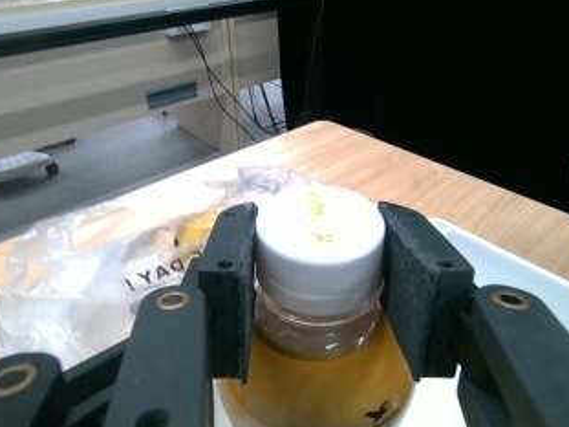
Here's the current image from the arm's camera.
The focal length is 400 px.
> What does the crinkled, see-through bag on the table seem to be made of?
It seems to be made of thin clear plastic.
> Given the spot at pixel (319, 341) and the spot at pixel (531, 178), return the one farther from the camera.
the spot at pixel (531, 178)
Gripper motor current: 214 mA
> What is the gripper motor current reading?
214 mA
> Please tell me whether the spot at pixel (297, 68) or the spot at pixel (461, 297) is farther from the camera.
the spot at pixel (297, 68)
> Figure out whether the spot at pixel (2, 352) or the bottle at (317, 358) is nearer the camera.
the bottle at (317, 358)
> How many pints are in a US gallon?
8 pints
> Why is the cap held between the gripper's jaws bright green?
The cap isn't green; it is white.
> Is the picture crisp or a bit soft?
A bit soft and grainy
